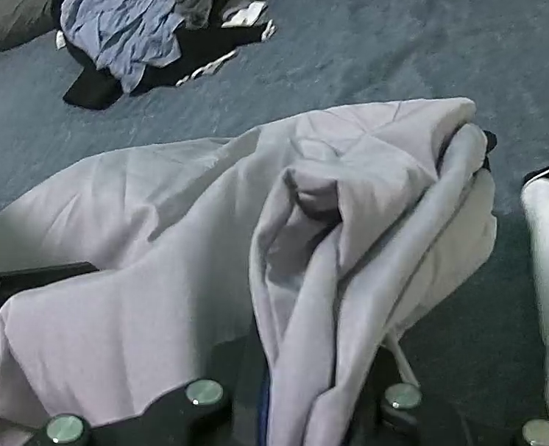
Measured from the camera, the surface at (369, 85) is 23.2 in away.
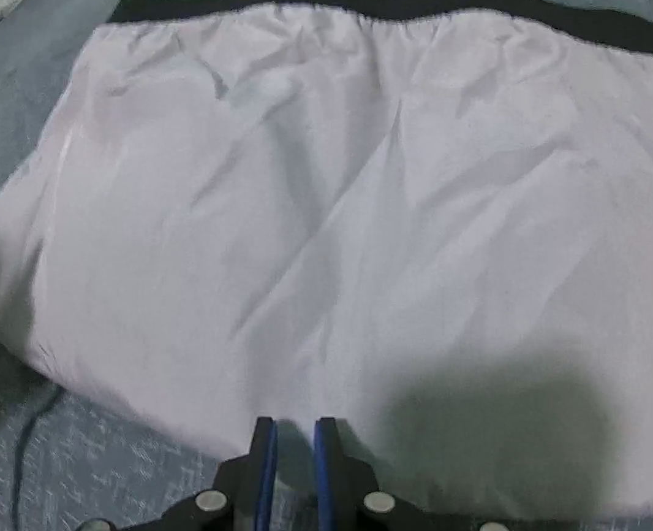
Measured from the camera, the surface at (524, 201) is 5.1 in away.
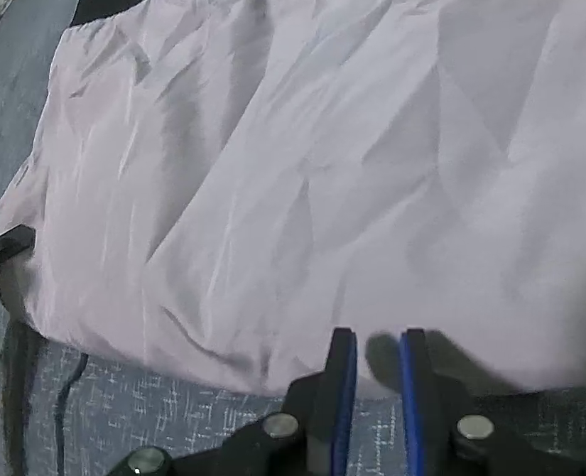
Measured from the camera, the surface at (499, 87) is 4.9 in away.
